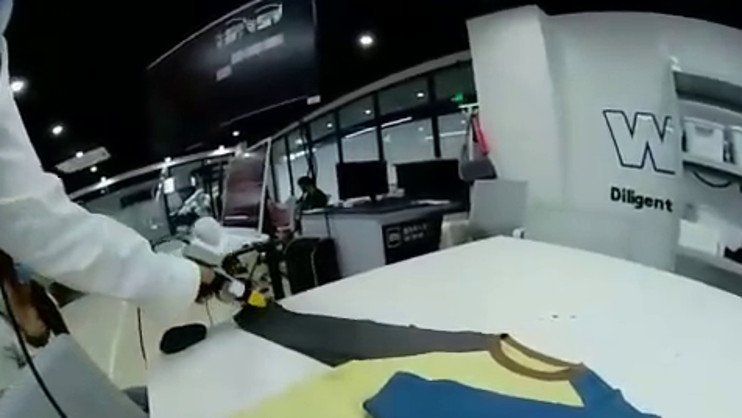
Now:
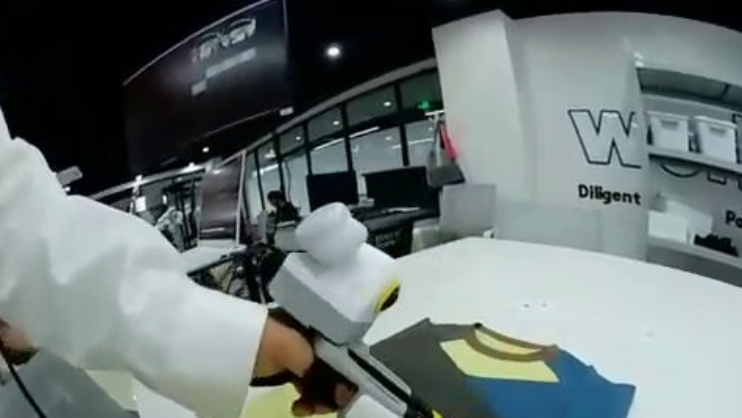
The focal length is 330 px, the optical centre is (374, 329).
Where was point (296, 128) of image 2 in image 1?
[327, 116]
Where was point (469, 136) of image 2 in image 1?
[503, 131]
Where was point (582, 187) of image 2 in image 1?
[614, 190]
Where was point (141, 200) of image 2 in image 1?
[169, 181]
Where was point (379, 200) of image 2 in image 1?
[409, 191]
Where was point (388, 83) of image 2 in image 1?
[422, 74]
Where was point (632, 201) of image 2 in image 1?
[663, 208]
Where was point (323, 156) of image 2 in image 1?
[354, 144]
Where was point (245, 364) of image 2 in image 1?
moved
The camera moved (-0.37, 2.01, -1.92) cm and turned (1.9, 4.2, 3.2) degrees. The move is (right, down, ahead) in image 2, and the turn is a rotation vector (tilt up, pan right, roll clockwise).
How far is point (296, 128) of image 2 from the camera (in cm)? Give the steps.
Match in image 1: (327, 116)
Lens distortion: too large to triangulate
Depth ≈ 459.4 cm
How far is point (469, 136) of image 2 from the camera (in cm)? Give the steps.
Match in image 1: (503, 131)
Lens distortion: too large to triangulate
Depth ≈ 226.6 cm
